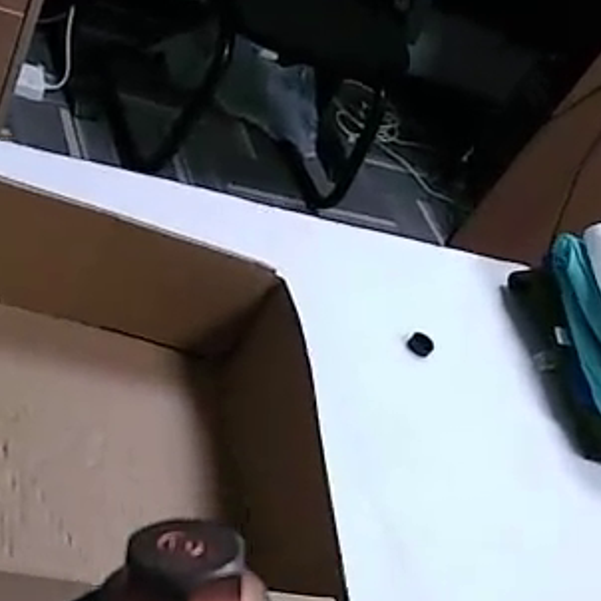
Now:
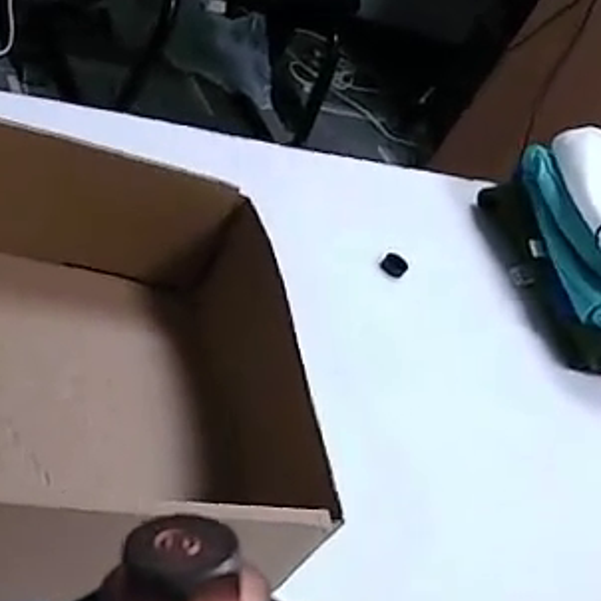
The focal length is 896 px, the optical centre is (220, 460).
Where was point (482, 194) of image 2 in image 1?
[513, 276]
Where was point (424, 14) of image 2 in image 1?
[473, 76]
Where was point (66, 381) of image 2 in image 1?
[95, 444]
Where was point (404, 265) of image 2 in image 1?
[430, 345]
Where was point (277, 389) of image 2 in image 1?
[296, 468]
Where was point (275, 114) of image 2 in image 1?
[319, 162]
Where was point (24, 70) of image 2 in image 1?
[77, 103]
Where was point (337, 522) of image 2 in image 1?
out of view
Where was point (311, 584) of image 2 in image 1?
out of view
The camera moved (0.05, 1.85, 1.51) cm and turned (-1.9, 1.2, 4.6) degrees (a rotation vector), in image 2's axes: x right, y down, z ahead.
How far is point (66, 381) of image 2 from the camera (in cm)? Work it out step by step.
Match in image 1: (95, 444)
Lens distortion: small
With the camera's turn undone = (95, 444) rotated by (1.9, -1.2, -4.6) degrees = (74, 425)
Shift in y = 425 − 381 = 44 px
Pixels from centre = 425 − 460 = -35 px
Depth = (focal length × move down − pixels from centre × move ahead) ÷ shift = (896 × 1.85 − (-35) × 1.51) ÷ 44 = (1657.6 − (-52.85)) ÷ 44 = 1710.45 ÷ 44 = 38.9 cm
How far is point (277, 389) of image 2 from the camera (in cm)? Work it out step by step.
Match in image 1: (296, 468)
Lens distortion: small
With the camera's turn undone = (296, 468) rotated by (1.9, -1.2, -4.6) degrees = (276, 433)
Shift in y = 433 − 389 = 44 px
Pixels from centre = 433 − 460 = -27 px
Depth = (focal length × move down − pixels from centre × move ahead) ÷ shift = (896 × 1.85 − (-27) × 1.51) ÷ 44 = (1657.6 − (-40.77)) ÷ 44 = 1698.37 ÷ 44 = 38.6 cm
